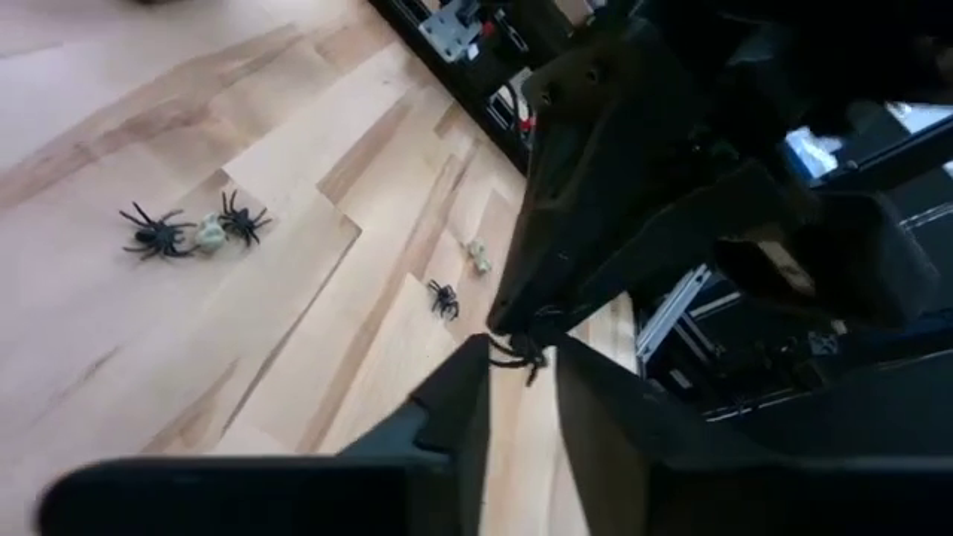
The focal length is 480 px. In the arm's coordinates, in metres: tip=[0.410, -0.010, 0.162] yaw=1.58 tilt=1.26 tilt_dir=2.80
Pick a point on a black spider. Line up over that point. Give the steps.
Black spider: pixel (157, 235)
Where the gripper would land: (208, 516)
Error right in the picture ≈ -0.070 m
Error up in the picture ≈ 0.108 m
Picture right, in the arm's axes = (cos(yaw), sin(yaw)) = (cos(1.58), sin(1.58)) = (-0.009, 1.000)
Picture up, in the arm's axes = (-sin(yaw), cos(yaw)) = (-1.000, -0.009)
Move = error right * picture right + error up * picture up = -0.070 * (-0.009, 1.000) + 0.108 * (-1.000, -0.009) = (-0.107, -0.071) m
Goal = tip + move = (0.410, -0.010) + (-0.107, -0.071) = (0.303, -0.081) m
Length of the move = sqrt((-0.107)^2 + (-0.071)^2) = 0.128 m
Lined up already (within 0.02 m)? 0.128 >= 0.02, so no
